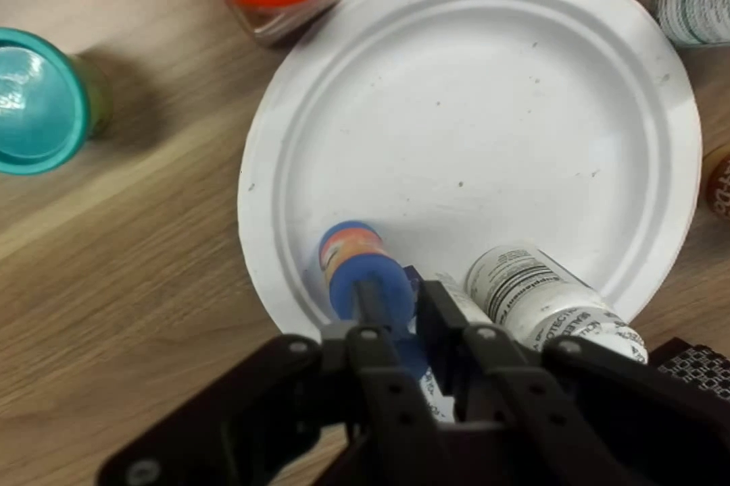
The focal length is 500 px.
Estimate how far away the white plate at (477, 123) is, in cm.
23.0
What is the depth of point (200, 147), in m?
0.238
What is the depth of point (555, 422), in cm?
8.8
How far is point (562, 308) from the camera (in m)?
0.198
